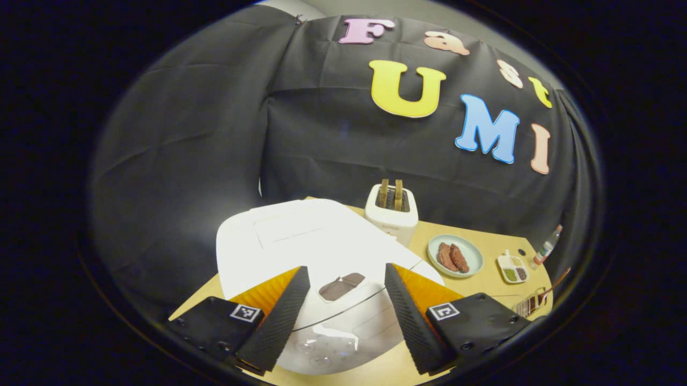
### Okay, the pale plate seen at x=454, y=257 versus point x=208, y=264: which one's closer to the camera?
a: the pale plate seen at x=454, y=257 b: point x=208, y=264
a

### What distance separates the pale plate seen at x=454, y=257 from point x=407, y=197?
a: 0.444 m b: 0.283 m c: 0.181 m d: 0.115 m
b

### How far into the scene is point x=467, y=250, counting from the camera?
a: 0.498 m b: 0.281 m
a

### When you look at this picture and think about how far things are from the camera, which would you say is nearer, point x=407, y=197 or point x=367, y=120?
a: point x=407, y=197 b: point x=367, y=120
a

### Guess how far point x=368, y=93 is from the lens.
a: 6.230 m b: 1.336 m c: 0.619 m d: 2.885 m
c

### How far away from the viewer does point x=264, y=95 sit?
a: 0.710 m b: 0.455 m
a

